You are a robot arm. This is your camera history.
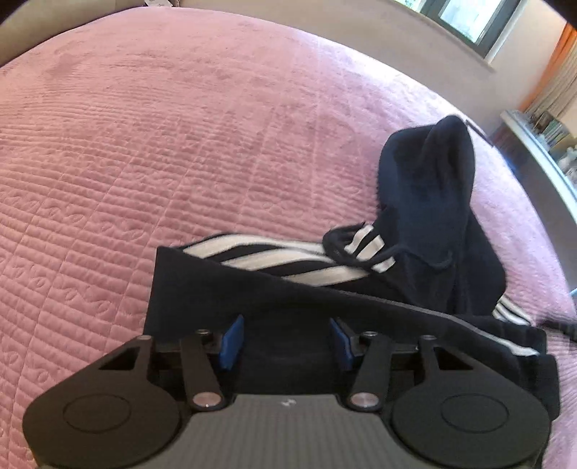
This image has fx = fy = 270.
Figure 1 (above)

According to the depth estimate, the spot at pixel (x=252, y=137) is three hundred thirty-two millimetres from the camera.
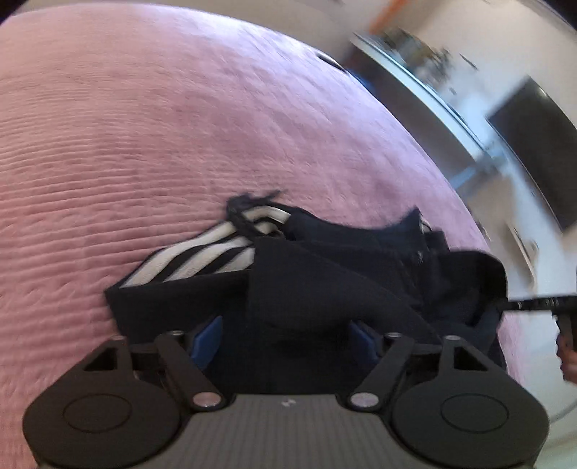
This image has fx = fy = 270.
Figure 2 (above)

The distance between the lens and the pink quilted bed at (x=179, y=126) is three hundred forty-three millimetres.
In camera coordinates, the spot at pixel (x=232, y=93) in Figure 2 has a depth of four hundred sixty-six millimetres.
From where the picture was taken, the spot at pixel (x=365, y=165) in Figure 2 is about five hundred fifty-three millimetres away.
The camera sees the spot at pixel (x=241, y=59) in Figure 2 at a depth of six hundred two millimetres.
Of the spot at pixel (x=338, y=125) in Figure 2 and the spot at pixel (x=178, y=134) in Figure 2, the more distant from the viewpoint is the spot at pixel (x=338, y=125) in Figure 2.
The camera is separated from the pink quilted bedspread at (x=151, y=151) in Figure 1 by two hundred sixty-nine millimetres.
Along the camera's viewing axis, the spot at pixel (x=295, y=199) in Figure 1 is two hundred ninety-two millimetres out.
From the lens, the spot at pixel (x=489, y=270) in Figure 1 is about two hundred ninety millimetres away.
